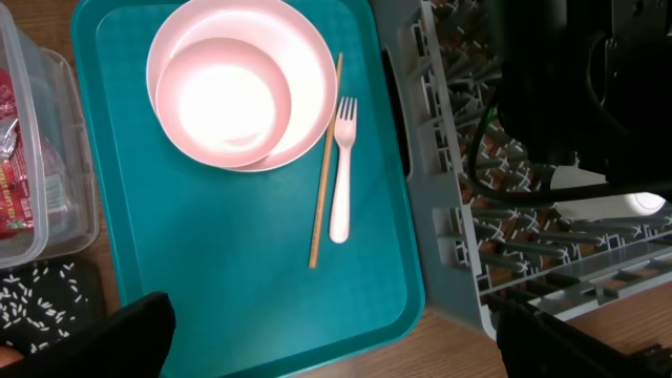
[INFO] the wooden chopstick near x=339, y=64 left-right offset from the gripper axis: 0.3 centimetres right
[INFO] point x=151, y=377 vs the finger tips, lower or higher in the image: lower
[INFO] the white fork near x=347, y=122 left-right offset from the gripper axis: 1.1 centimetres right
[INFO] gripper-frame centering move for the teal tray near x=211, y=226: 12.7 centimetres left, 11.3 centimetres down
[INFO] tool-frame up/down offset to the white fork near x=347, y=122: 2.7 centimetres down
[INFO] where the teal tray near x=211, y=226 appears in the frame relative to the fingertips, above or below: above
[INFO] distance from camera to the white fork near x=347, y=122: 38.0 centimetres
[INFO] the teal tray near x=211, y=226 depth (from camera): 34.7 centimetres
